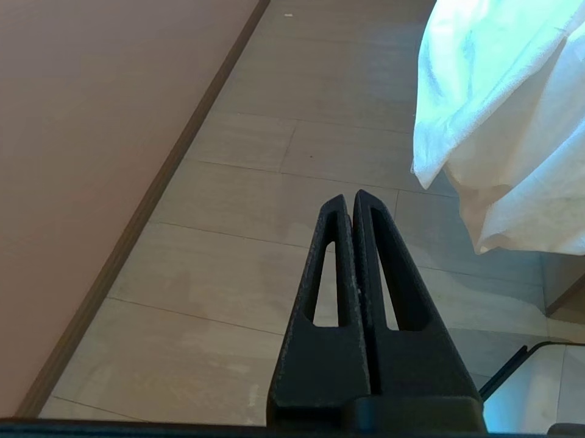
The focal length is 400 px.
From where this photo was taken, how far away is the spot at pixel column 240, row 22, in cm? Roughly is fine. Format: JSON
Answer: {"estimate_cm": 129}
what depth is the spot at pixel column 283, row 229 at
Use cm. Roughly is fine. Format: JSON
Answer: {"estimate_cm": 94}
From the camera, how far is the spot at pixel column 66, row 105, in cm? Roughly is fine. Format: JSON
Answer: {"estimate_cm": 71}
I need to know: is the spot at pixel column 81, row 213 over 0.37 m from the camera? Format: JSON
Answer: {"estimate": true}
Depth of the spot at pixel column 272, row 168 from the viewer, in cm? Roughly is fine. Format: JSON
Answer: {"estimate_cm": 104}
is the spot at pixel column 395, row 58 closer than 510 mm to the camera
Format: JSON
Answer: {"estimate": false}
